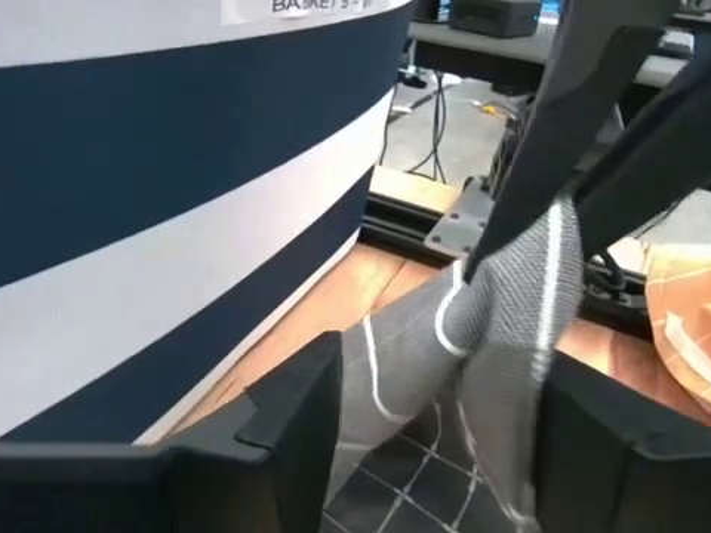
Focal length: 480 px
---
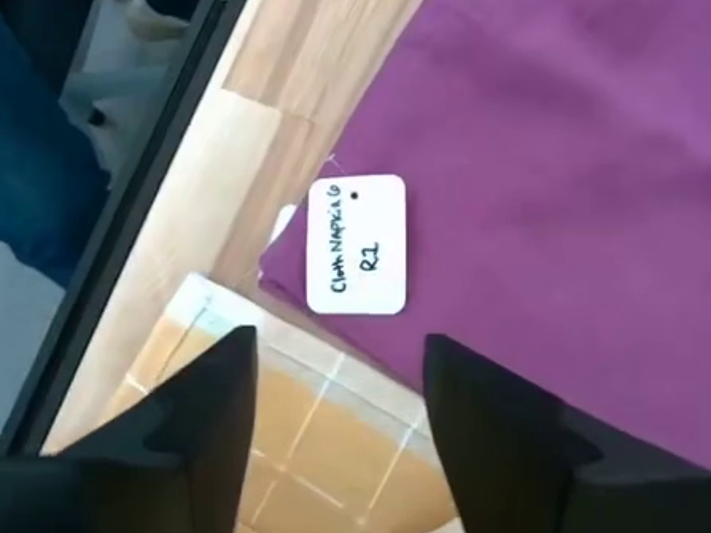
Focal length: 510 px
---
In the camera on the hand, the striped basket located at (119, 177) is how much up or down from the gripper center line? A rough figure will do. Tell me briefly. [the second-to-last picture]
1 inch up.

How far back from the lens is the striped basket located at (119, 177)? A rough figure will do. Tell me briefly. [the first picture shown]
I'd estimate 7 inches.

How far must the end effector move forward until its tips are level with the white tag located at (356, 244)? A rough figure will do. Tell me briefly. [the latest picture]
Looks like 3 inches.

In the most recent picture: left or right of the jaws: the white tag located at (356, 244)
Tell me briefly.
Right, judging by the image.

